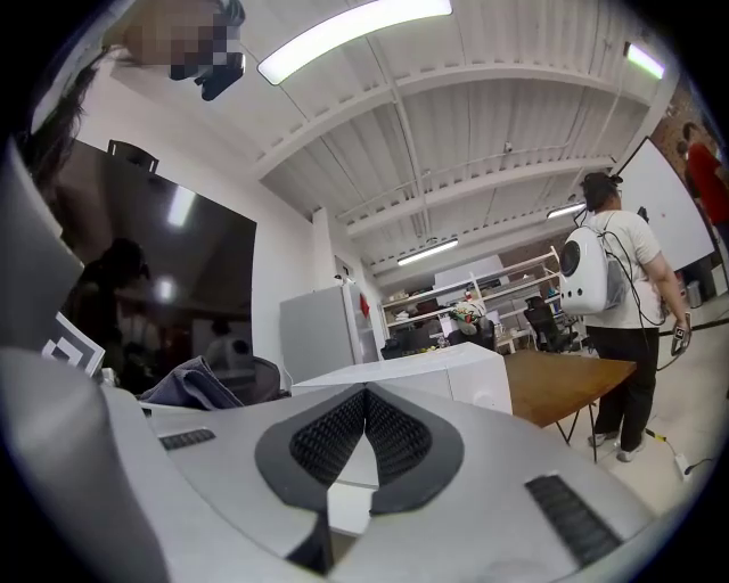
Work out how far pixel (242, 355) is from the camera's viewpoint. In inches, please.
Around 20.2 in
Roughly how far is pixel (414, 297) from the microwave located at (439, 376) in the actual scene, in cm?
Around 335.9 cm
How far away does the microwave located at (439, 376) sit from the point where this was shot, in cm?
Around 25.8 cm
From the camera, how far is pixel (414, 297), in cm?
Around 350.1 cm
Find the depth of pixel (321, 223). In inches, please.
Around 81.9 in
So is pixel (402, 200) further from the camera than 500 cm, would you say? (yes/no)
No
